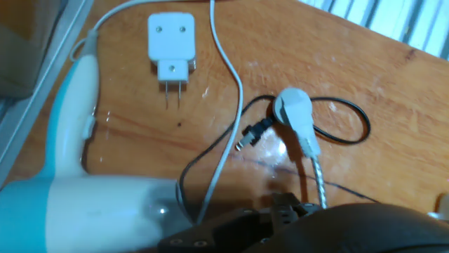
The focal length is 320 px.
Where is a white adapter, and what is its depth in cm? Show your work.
Location: (172, 52)
Opposite edges: (149, 55), (195, 55)
Span in pixels = 195 - 149 = 46 px
Real span ≈ 4.3 cm
Depth = focal length * real span / span in pixels = 320 * 4.3 / 46 = 29.9 cm
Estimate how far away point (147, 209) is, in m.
0.262
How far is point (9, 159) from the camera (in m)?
0.328
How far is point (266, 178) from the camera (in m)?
0.325
